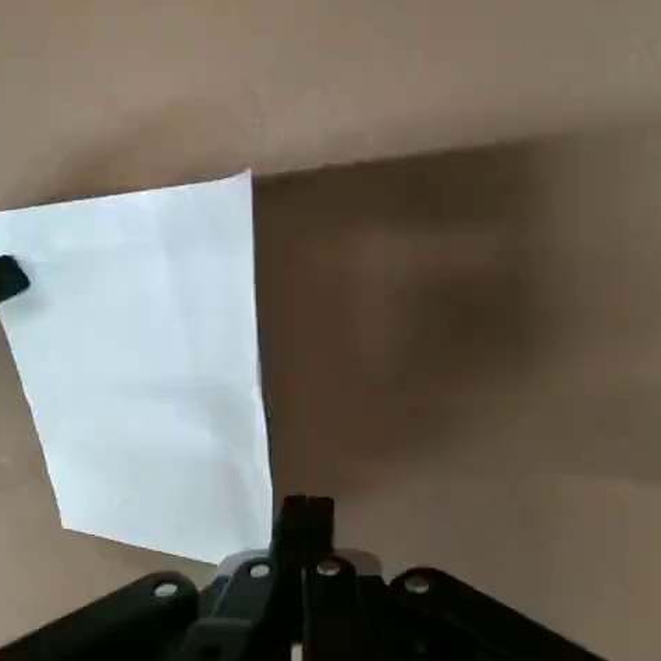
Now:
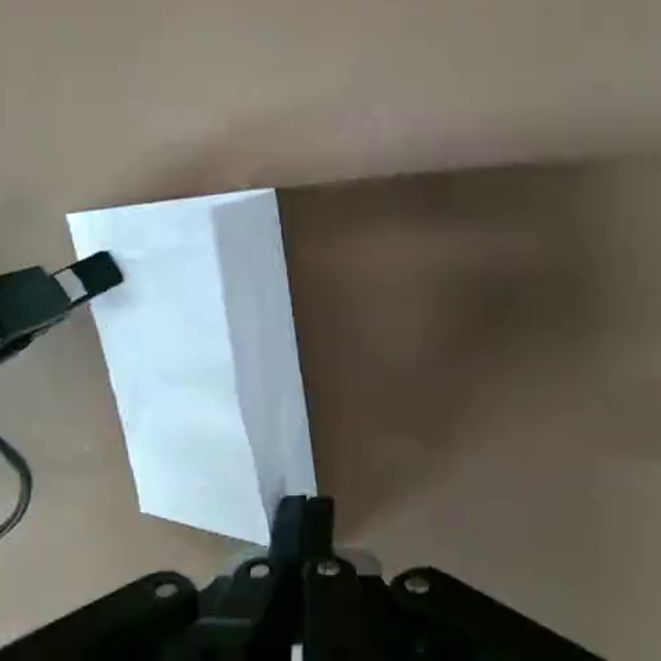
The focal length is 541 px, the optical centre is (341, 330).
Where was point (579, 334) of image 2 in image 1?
[483, 339]
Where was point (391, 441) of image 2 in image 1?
[305, 452]
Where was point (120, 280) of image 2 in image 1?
[26, 285]
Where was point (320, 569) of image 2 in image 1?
on the gripper
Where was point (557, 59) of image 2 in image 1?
[448, 49]
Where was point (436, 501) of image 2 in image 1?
[353, 514]
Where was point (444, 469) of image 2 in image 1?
[359, 480]
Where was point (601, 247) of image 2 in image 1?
[501, 247]
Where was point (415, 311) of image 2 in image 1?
[321, 315]
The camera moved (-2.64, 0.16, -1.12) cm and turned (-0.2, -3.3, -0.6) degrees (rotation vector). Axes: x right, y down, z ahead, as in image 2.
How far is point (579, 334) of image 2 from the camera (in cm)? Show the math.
Match in image 1: (483, 339)
Lens distortion: small
Corrected for the turn = (483, 339) rotated by (0.2, 3.3, 0.6) degrees = (517, 339)
Parallax in x = 517 − 579 = -62 px
Pixels from centre = 517 − 341 = 176 px
Depth = (focal length × move right − pixels from centre × move ahead) / parallax = (541 × (-2.64) − 176 × (-1.12)) / (-62) = (-1428.24 − (-197.12)) / (-62) = -1231.12 / (-62) = 19.9 cm
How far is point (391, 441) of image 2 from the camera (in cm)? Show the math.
Match in image 1: (305, 452)
Lens distortion: small
Corrected for the turn = (305, 452) rotated by (0.2, 3.3, 0.6) degrees = (335, 450)
Parallax in x = 335 − 391 = -56 px
Pixels from centre = 335 − 341 = -6 px
Depth = (focal length × move right − pixels from centre × move ahead) / parallax = (541 × (-2.64) − (-6) × (-1.12)) / (-56) = (-1428.24 − 6.72) / (-56) = -1434.96 / (-56) = 25.6 cm
